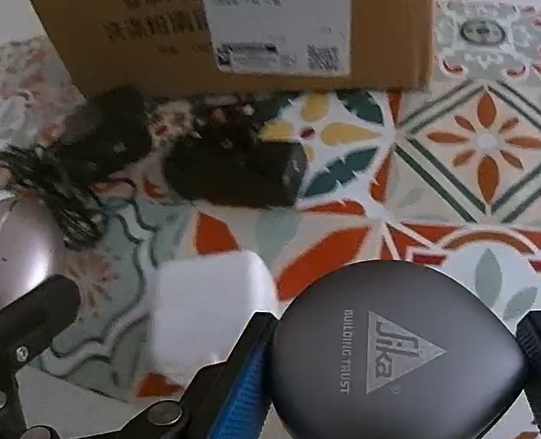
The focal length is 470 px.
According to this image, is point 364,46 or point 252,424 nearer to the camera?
point 252,424

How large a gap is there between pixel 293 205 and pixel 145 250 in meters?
0.076

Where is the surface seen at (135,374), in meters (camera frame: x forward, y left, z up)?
(0.189, 0.060, -0.065)

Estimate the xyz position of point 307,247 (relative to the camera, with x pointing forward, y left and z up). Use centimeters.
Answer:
(20.2, -1.6, -1.2)

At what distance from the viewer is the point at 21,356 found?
5.09 inches

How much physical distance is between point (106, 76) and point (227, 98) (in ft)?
0.276

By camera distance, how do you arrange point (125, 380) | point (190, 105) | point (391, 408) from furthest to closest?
point (190, 105), point (125, 380), point (391, 408)

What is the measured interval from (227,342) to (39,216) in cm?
8.7

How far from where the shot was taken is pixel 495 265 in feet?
0.566

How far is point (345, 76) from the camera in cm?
24.2

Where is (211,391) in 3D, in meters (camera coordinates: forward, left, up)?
(0.087, 0.013, -0.033)

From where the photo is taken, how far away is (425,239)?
189 millimetres

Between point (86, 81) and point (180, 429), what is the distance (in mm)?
272

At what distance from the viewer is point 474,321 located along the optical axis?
0.094 m

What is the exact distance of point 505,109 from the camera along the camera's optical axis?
0.718ft

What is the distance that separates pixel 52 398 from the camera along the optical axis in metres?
0.193

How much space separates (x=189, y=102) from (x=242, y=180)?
9.8cm

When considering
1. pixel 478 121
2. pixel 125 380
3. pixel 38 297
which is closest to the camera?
pixel 38 297

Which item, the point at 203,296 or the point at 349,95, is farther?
the point at 349,95

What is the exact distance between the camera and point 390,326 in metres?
0.096

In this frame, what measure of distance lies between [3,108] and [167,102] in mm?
196

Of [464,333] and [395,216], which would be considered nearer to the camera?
[464,333]

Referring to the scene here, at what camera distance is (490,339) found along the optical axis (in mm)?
91
